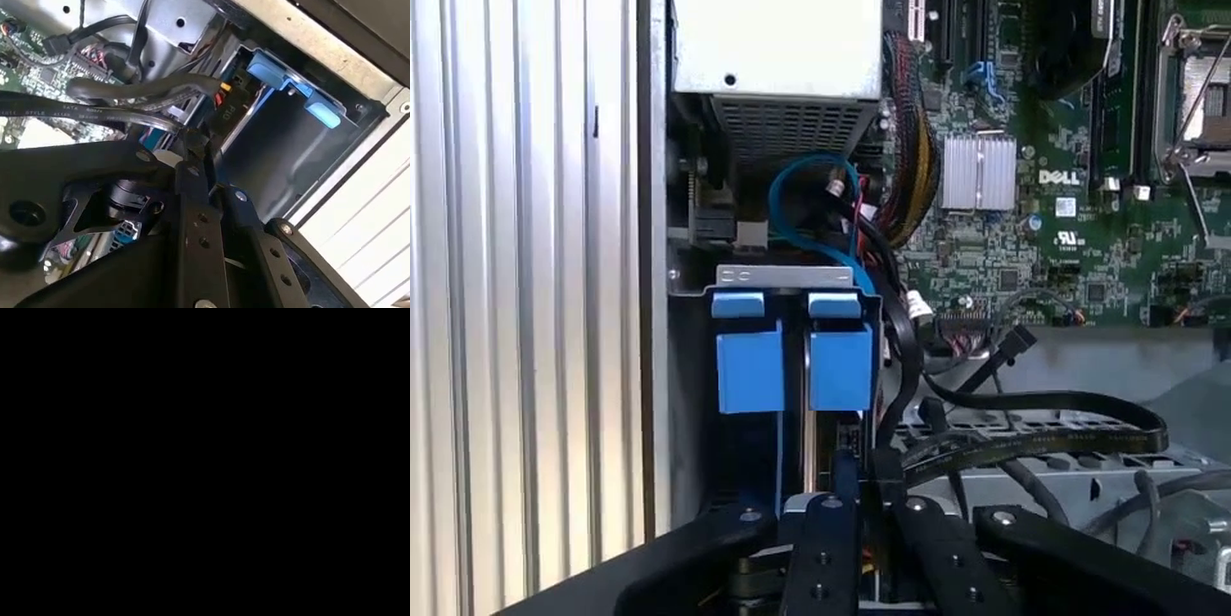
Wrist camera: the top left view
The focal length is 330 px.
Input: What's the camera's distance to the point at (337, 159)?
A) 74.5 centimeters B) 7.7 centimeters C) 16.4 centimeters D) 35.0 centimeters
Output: C
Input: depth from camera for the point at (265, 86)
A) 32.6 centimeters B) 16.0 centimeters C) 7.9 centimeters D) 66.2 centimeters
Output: B
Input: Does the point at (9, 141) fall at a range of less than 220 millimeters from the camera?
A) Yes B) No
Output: B
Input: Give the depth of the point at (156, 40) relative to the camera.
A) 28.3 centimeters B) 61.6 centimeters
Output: A
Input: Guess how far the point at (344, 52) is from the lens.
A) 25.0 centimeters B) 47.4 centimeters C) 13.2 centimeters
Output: C
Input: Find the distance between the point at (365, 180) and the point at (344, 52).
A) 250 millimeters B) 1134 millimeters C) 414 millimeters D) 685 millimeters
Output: A
